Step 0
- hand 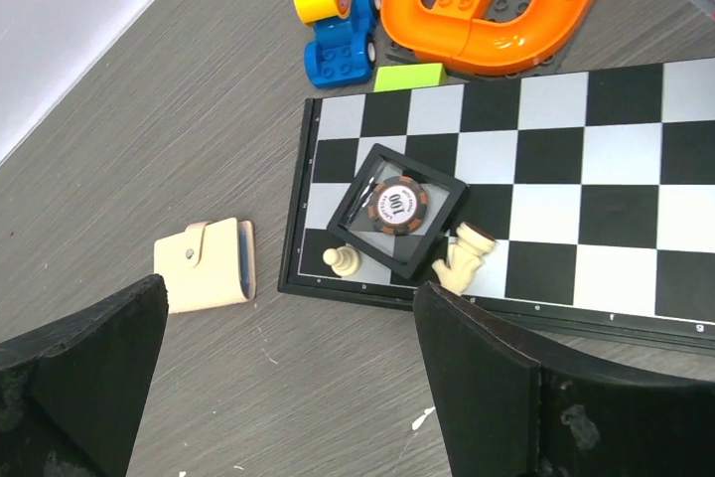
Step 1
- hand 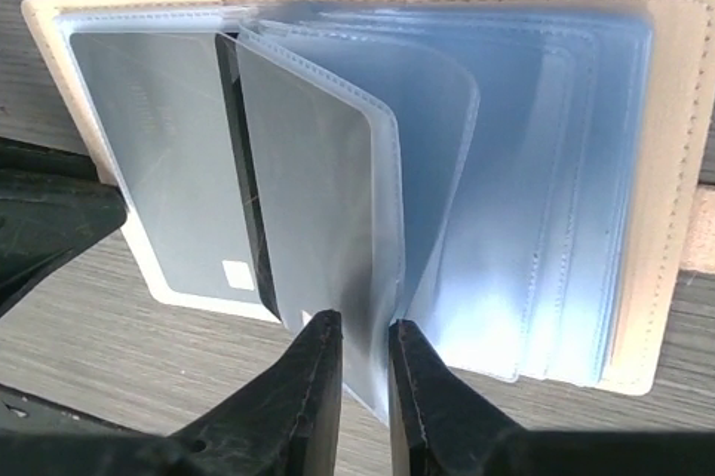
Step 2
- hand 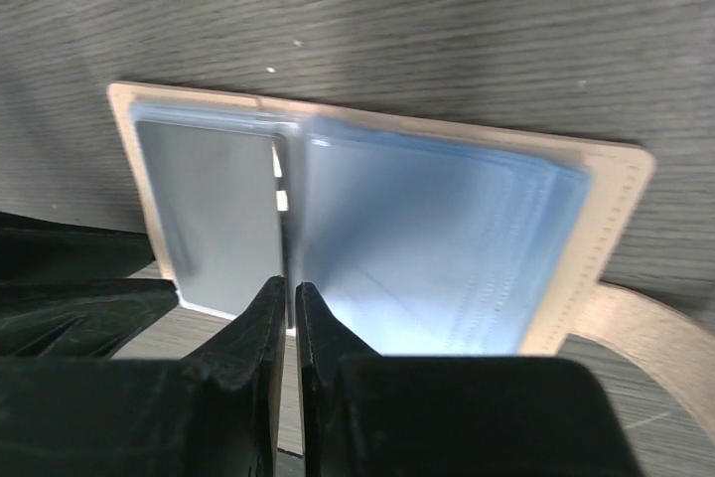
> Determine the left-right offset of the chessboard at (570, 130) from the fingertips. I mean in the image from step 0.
Right by 6.4 inches.
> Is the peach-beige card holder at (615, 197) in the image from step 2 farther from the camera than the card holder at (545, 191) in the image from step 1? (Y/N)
N.
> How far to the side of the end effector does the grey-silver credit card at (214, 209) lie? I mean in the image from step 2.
Left by 1.1 inches.
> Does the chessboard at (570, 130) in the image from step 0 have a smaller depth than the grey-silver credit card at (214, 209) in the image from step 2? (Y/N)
N.
